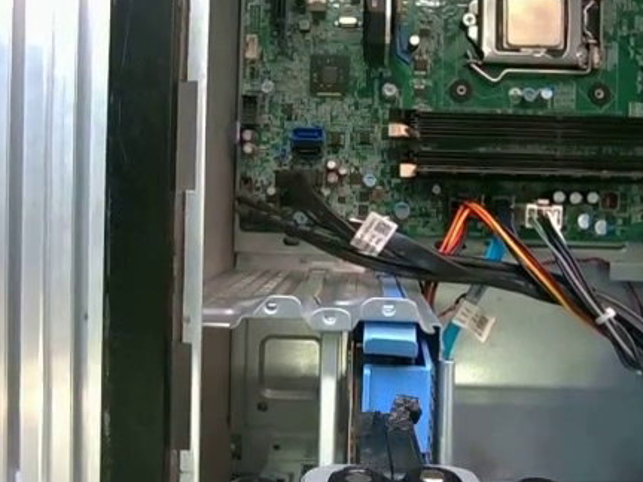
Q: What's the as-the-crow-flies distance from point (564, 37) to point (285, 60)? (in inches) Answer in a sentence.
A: The segment joining point (564, 37) and point (285, 60) has a length of 5.9 inches.
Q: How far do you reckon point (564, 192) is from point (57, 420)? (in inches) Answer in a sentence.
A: The Euclidean distance from point (564, 192) to point (57, 420) measures 12.5 inches.
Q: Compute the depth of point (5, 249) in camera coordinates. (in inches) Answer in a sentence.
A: From where the picture was taken, point (5, 249) is about 13.8 inches away.
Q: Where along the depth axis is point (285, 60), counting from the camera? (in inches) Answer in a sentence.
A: In camera coordinates, point (285, 60) has a depth of 12.4 inches.
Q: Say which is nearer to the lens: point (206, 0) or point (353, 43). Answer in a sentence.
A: Depth-wise, of point (206, 0) and point (353, 43), the nearer is point (206, 0).
